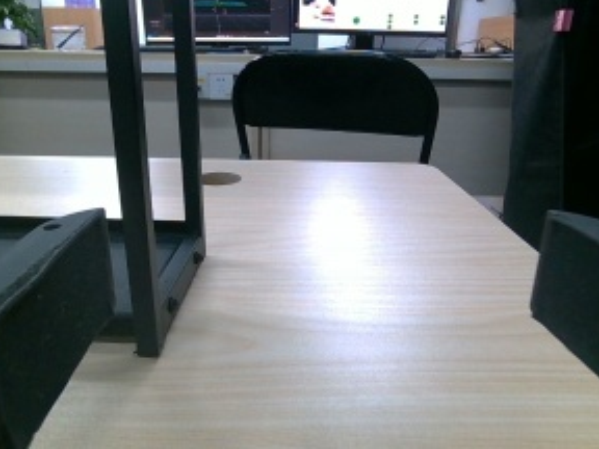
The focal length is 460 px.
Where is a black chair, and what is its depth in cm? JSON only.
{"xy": [335, 102], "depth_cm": 95.6}
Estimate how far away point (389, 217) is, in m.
0.379
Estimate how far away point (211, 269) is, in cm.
28.4
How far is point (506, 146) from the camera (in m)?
1.594
